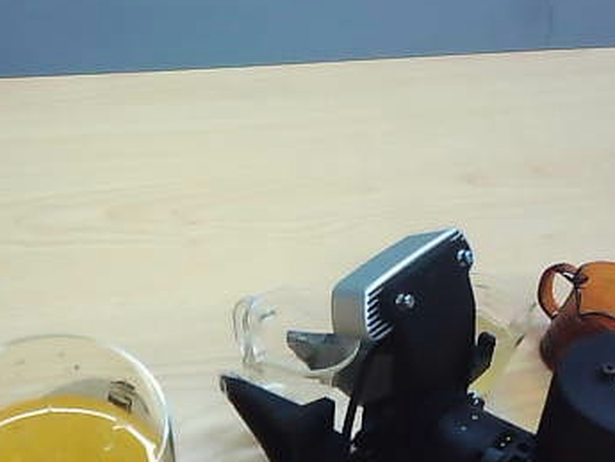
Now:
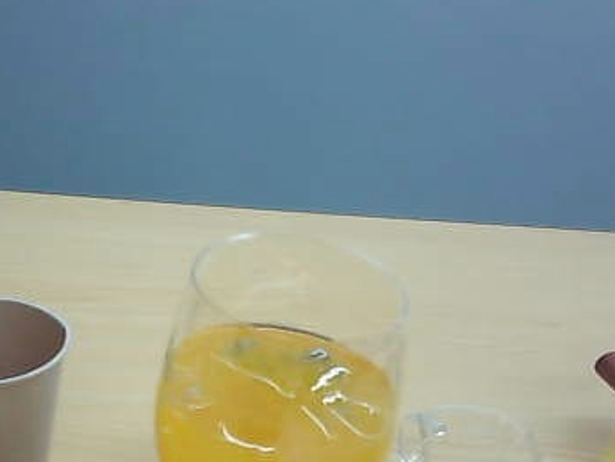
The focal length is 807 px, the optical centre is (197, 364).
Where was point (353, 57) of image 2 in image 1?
out of view
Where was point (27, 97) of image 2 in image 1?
out of view
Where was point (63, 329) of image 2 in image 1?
out of view
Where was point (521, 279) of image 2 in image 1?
[341, 134]
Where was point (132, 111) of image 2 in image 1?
out of view
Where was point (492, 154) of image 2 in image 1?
out of view
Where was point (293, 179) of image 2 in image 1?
out of view
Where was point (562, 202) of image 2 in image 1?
out of view
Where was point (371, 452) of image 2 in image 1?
out of view
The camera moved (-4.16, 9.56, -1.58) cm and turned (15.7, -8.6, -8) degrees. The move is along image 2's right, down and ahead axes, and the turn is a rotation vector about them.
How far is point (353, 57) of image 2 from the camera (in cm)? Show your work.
In image 1: out of view, so can't triangulate
Depth by eye ≈ 175.2 cm
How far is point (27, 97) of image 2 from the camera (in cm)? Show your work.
In image 1: out of view, so can't triangulate
Depth by eye ≈ 173.0 cm
